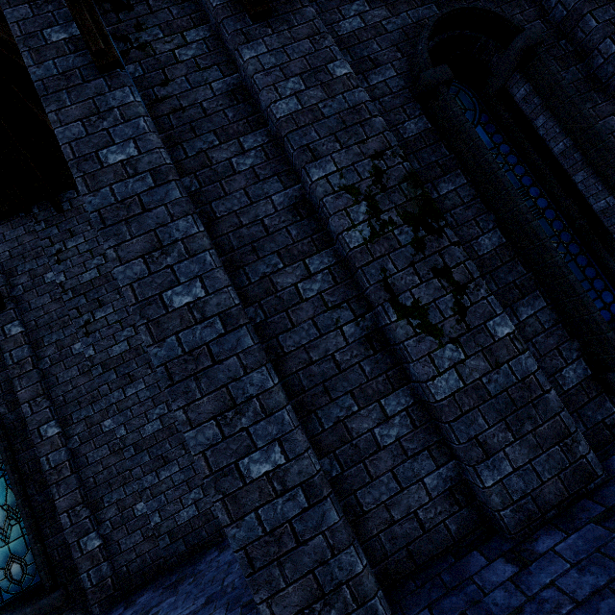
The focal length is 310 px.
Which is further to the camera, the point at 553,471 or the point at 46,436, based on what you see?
the point at 46,436

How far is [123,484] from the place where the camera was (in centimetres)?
521

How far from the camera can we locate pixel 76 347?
5.60 m

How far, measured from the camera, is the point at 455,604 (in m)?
2.14

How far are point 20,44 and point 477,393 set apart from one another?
5.33m

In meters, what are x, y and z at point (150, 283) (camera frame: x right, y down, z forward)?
(-1.33, -0.20, 2.59)

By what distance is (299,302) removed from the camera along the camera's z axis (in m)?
2.94

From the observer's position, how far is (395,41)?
3.61 meters

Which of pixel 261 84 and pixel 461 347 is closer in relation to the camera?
pixel 461 347

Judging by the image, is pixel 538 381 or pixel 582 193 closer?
pixel 538 381

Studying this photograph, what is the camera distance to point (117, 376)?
5543 millimetres

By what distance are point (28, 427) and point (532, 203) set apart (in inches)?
340

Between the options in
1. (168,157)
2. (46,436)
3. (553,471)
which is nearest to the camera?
(553,471)

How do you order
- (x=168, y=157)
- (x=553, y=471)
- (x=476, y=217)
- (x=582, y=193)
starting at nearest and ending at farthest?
1. (x=553, y=471)
2. (x=168, y=157)
3. (x=476, y=217)
4. (x=582, y=193)

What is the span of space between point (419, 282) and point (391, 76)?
8.33 feet

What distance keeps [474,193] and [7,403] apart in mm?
8079

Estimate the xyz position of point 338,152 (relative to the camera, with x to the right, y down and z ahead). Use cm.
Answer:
(30, -149, 295)

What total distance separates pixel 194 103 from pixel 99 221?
1.68 meters

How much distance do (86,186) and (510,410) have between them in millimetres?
4135

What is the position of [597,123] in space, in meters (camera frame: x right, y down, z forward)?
(3.02, -1.92, 3.21)

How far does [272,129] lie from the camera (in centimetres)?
320

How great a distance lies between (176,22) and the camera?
3.49m

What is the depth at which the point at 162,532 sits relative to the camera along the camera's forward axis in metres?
5.10
